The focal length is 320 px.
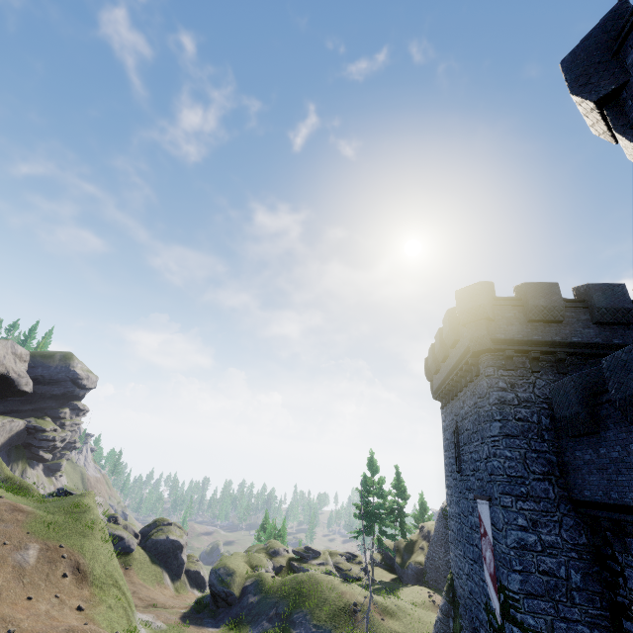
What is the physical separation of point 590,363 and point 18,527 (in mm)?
29273

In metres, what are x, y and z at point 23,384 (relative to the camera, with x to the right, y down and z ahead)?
(-54.44, 12.58, 58.75)

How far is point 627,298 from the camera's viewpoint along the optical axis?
1330cm

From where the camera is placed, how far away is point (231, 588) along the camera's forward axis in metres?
24.4

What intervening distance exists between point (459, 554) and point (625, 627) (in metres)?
8.40

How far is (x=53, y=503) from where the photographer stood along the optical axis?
2138 centimetres

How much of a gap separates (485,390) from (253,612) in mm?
22456

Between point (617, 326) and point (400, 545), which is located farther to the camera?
point (400, 545)

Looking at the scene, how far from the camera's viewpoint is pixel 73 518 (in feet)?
64.1

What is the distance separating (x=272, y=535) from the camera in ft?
193

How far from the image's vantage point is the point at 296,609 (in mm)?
20625

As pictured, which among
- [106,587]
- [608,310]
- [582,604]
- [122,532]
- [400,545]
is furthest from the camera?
[400,545]

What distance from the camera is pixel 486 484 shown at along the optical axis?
43.7 ft

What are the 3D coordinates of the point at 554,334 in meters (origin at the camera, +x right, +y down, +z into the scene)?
(10.22, 0.79, 13.59)

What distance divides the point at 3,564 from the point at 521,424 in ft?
76.9

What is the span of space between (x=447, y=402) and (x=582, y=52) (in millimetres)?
17425

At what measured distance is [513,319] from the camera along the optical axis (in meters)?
14.1

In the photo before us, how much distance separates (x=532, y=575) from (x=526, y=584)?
35cm

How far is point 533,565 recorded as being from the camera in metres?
10.7

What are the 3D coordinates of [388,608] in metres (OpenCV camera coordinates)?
(4.89, 19.91, 21.56)

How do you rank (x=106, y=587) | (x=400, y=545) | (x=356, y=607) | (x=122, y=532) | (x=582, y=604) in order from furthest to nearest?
(x=400, y=545) > (x=122, y=532) > (x=356, y=607) > (x=106, y=587) > (x=582, y=604)

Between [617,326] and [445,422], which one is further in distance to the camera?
[445,422]

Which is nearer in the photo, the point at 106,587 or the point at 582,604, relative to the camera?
the point at 582,604
